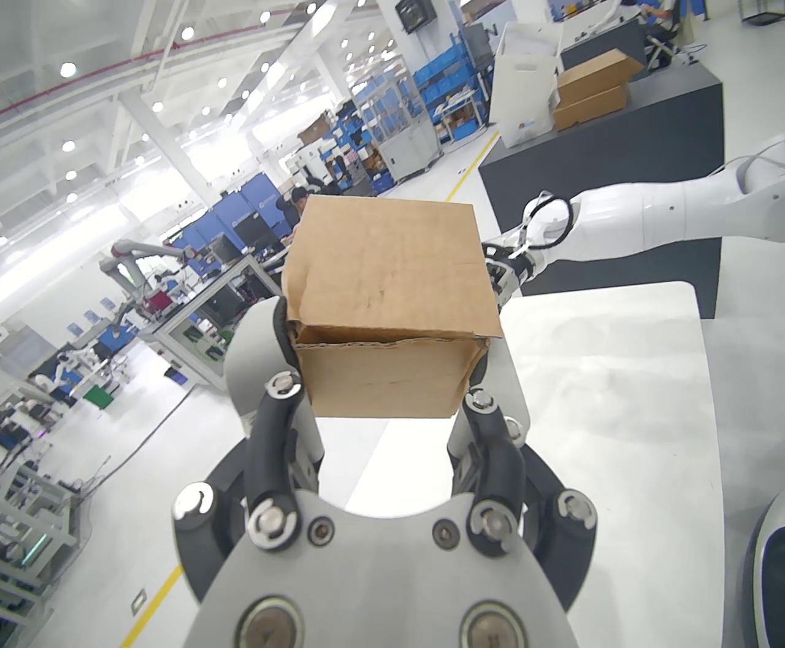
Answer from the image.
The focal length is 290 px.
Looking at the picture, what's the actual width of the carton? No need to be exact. 8 centimetres
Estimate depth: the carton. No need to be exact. 10 centimetres
